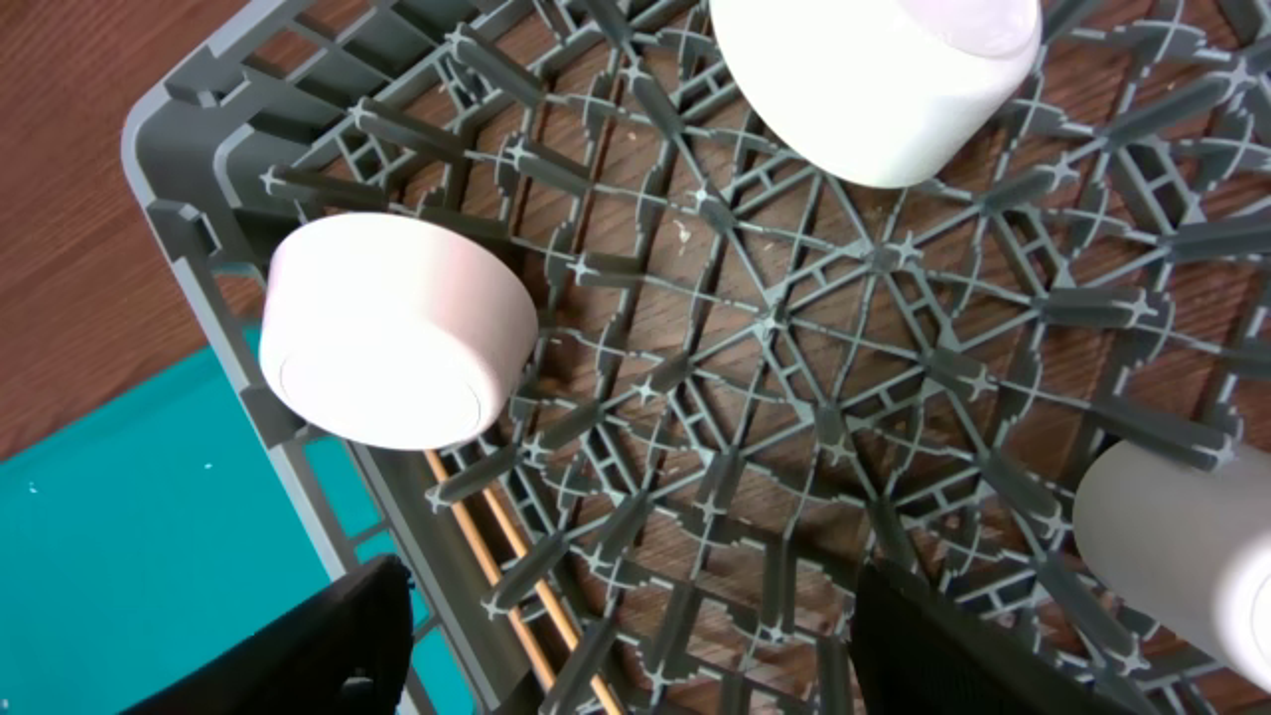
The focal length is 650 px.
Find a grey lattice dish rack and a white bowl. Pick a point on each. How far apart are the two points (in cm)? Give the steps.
Grey lattice dish rack: at (696, 445), depth ≈ 32.5 cm
White bowl: at (400, 334), depth ≈ 24.0 cm
Gap across the image ≈ 13.0 cm
Depth gap = 32.5 - 24.0 = 8.5 cm
Total distance = sqrt(gap across the image^2 + depth gap^2) = sqrt(13.0^2 + 8.5^2) = 15.5 cm
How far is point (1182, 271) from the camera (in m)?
0.272
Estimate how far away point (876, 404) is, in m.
0.302
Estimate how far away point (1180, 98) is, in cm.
22.3
